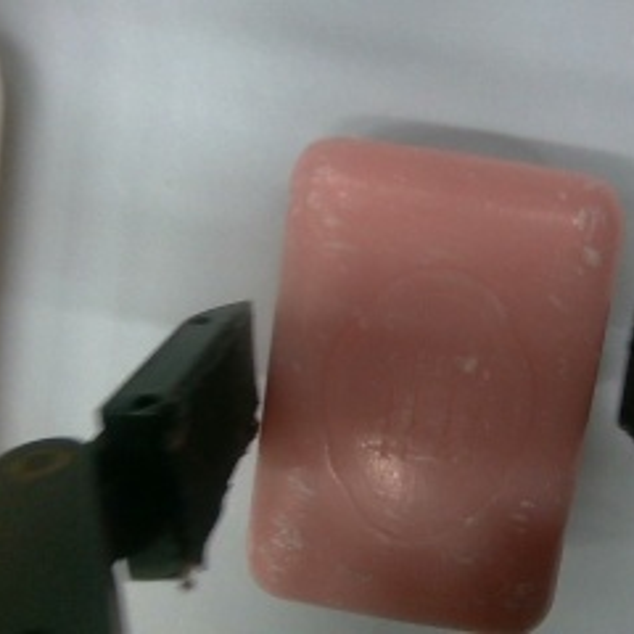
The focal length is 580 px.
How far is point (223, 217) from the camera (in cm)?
11.5
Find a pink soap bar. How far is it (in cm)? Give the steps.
Location: (450, 260)
Edge pixels: (271, 363), (587, 410)
Apparent span = √((587 − 271)² + (410 − 363)²) = 319 px
True span ≈ 5.0 cm
Distance from the camera = focal length × true span ÷ apparent span = 580 × 5.0 ÷ 319 = 9.1 cm
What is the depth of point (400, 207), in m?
0.09
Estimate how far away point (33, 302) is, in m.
0.12
